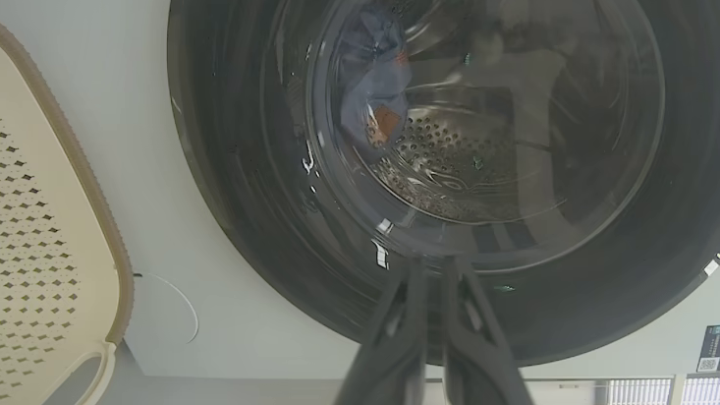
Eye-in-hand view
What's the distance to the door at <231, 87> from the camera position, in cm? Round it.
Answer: About 37 cm
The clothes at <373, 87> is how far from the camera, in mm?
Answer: About 429 mm
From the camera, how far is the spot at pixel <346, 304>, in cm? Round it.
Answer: About 43 cm
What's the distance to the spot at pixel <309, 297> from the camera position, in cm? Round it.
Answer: About 42 cm
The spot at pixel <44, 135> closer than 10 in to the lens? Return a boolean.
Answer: False
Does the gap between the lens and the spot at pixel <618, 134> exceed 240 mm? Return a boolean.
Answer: True
